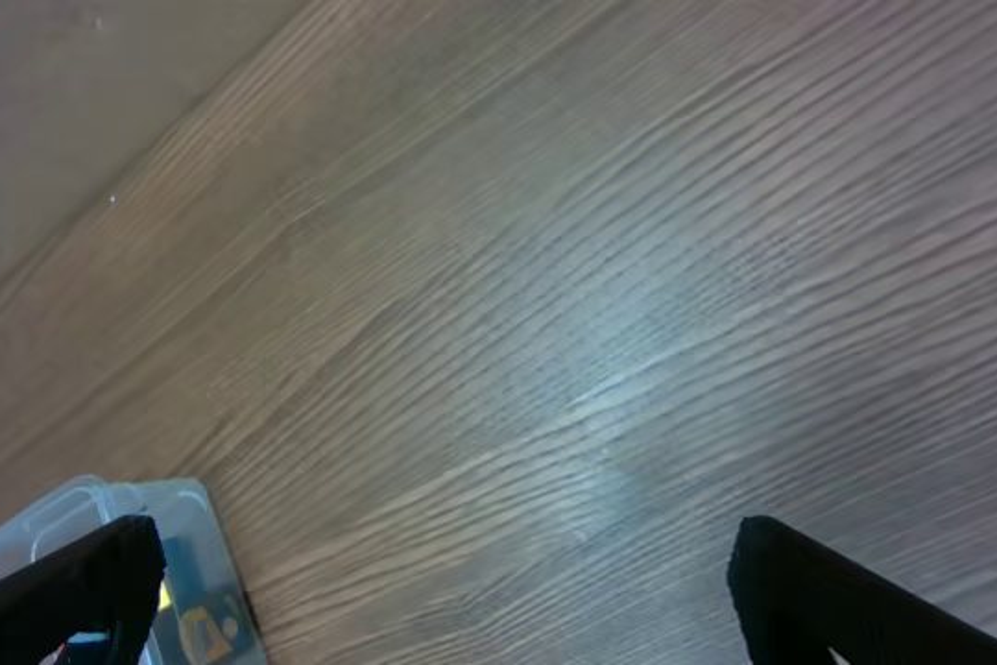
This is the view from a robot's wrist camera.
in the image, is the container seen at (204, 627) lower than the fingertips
Yes.
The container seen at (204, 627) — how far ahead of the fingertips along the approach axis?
21.0 centimetres or so.
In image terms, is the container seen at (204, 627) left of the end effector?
Yes
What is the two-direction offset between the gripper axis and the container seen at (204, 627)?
Move 16.0 centimetres left and 27.9 centimetres down.
